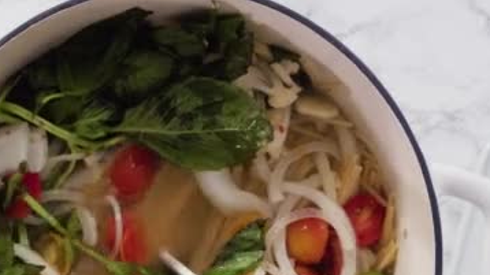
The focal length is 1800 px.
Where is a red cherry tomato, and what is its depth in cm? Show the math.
Location: (133, 171)
Opposite edges: (119, 197), (144, 147)
Size in the image = sqrt((144 - 119)^2 + (197 - 147)^2) = 56 px
Physical size ≈ 3.0 cm
Distance from the camera = focal length * physical size / size in the image = 1800 * 3.0 / 56 = 96.4 cm
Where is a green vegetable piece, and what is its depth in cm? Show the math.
Location: (199, 125)
Opposite edges: (117, 126), (271, 127)
Size in the image = sqrt((271 - 117)^2 + (127 - 126)^2) = 154 px
Physical size ≈ 8.0 cm
Distance from the camera = focal length * physical size / size in the image = 1800 * 8.0 / 154 = 93.5 cm
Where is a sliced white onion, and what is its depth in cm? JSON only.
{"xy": [345, 241], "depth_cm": 97.1}
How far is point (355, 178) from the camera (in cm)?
97.0
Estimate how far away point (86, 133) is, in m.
0.938
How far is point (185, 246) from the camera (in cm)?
98.4
